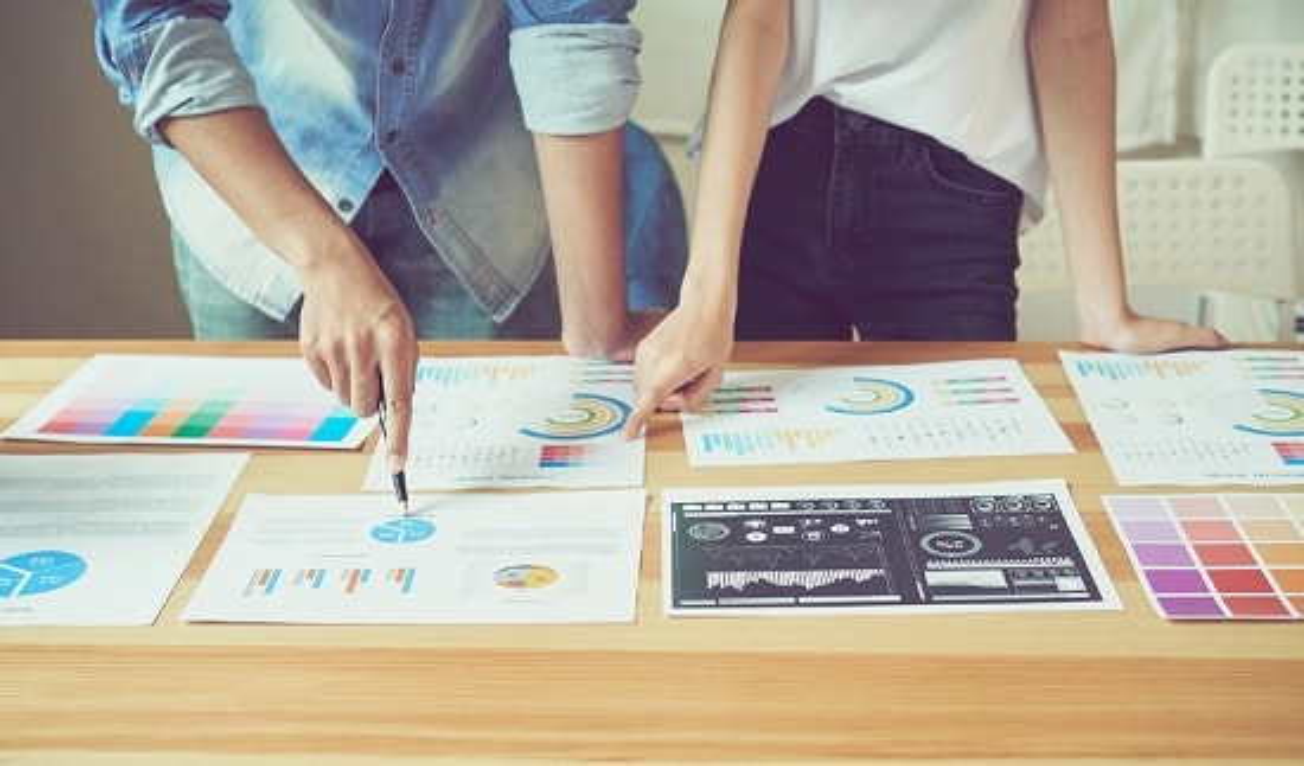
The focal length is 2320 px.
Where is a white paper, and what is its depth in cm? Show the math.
Position in the image: (430, 560)
Edge pixels: (202, 579), (638, 551)
Size in pixels = √((638 − 202)² + (579 − 551)²) = 437 px
Real size ≈ 29.3 cm
Depth = focal length × real size / size in pixels = 2320 × 29.3 / 437 = 155.6 cm
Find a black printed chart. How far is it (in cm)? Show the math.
Position in the image: (880, 551)
Edge pixels: (662, 551), (1098, 556)
Size in pixels = √((1098 − 662)² + (556 − 551)²) = 436 px
Real size ≈ 29.2 cm
Depth = focal length × real size / size in pixels = 2320 × 29.2 / 436 = 155.4 cm
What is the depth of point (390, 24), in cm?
192.7
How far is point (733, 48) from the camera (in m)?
1.851
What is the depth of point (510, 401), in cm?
180.3
